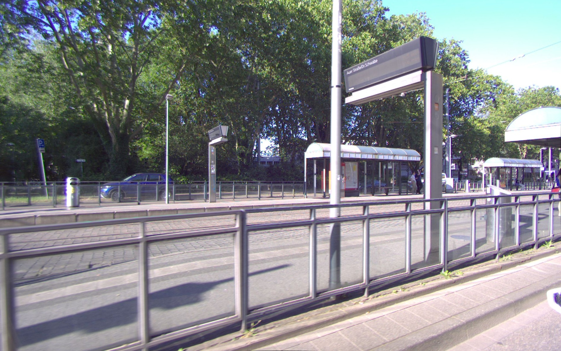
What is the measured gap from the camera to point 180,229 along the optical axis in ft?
26.5

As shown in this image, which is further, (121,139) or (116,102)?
(121,139)

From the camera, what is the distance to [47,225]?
8.50m

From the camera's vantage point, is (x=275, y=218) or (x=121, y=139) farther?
(x=121, y=139)

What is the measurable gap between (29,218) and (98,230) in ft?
8.09

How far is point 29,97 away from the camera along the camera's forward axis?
3691 cm

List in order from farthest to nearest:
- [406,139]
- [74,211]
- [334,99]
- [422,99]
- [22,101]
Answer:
[406,139]
[22,101]
[74,211]
[422,99]
[334,99]

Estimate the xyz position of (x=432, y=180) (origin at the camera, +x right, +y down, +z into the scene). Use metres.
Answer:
(2.15, 0.04, 4.12)

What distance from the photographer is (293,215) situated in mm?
10840

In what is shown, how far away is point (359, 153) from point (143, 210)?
11704 mm

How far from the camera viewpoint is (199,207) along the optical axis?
10.9 metres

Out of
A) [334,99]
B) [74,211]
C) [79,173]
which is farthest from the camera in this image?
[79,173]

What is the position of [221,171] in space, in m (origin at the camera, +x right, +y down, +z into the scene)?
(-6.24, -0.58, 29.11)

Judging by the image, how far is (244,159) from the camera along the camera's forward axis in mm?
28194

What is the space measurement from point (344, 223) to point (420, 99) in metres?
2.36

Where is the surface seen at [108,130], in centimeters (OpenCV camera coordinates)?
(-1260, -328, 2083)

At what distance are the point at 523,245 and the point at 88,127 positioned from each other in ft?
94.3

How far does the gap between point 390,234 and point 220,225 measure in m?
4.85

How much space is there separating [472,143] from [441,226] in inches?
1784

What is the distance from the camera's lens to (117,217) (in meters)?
9.54

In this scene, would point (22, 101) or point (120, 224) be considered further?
point (22, 101)

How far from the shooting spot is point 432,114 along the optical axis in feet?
13.4

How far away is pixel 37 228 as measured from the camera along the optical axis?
808 centimetres
